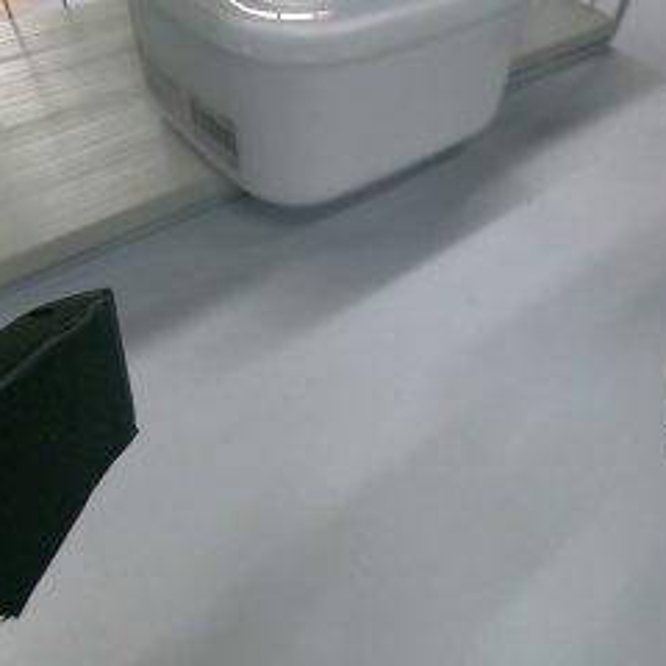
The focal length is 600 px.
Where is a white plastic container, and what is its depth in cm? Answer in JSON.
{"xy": [317, 90], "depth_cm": 16.5}
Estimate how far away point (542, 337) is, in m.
0.20
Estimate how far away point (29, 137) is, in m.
0.22
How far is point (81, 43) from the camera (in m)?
0.27
